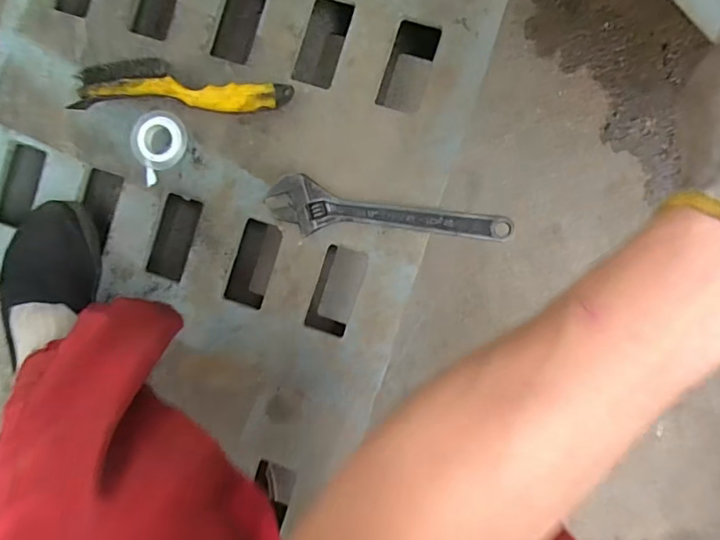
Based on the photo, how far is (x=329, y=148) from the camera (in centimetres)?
62.4

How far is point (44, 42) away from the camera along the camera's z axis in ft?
2.107

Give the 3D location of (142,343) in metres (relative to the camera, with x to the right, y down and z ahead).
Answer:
(-0.193, 0.065, 0.455)

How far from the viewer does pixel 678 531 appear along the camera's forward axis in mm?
1078

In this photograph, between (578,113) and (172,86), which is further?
(578,113)

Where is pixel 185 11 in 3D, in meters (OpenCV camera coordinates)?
(-0.214, -0.317, 0.627)

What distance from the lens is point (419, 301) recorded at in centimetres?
104.4

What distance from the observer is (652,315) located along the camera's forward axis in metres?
0.216

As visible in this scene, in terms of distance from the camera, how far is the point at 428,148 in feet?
2.017

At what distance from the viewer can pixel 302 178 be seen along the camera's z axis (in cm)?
60.6

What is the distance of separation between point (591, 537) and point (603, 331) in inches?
42.75

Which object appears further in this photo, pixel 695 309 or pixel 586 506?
pixel 586 506

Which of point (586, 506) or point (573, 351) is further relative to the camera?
point (586, 506)

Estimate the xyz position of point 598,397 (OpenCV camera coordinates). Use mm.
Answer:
(101, 54, 217)

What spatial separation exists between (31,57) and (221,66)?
0.833 ft

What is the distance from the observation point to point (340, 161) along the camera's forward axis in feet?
2.051

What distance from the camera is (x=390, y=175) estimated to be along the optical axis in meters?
0.624

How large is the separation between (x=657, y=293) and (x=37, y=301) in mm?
603

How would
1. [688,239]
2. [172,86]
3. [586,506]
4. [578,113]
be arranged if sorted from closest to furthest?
[688,239] < [172,86] < [578,113] < [586,506]

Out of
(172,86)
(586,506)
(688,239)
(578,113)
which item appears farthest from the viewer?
(586,506)

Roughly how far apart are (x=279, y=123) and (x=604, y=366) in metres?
0.508

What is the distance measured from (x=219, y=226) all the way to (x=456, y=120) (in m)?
0.319

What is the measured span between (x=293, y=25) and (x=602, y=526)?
1.127 meters
